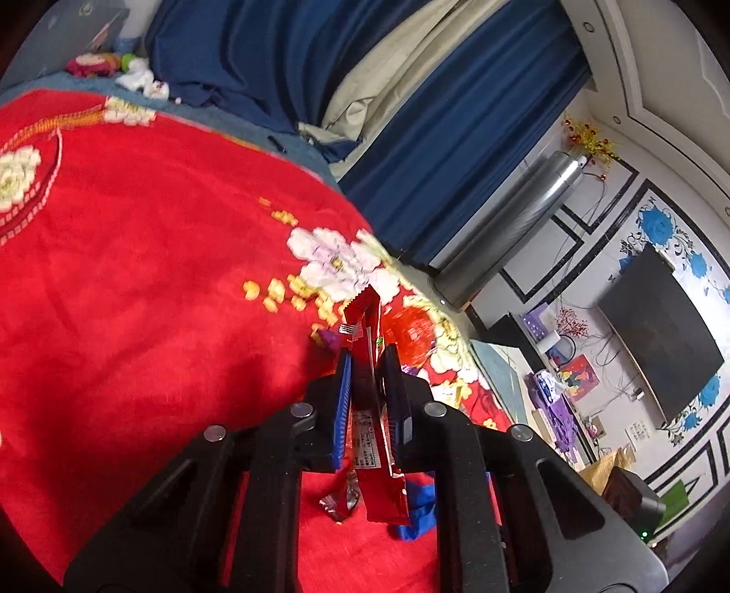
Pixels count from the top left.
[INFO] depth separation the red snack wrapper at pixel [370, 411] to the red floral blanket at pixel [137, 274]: 1.7 inches
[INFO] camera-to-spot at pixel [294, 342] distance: 8.5 inches
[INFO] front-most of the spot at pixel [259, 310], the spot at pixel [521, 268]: the spot at pixel [259, 310]
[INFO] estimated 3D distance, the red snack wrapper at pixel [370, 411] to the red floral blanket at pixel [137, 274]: 6.8 inches
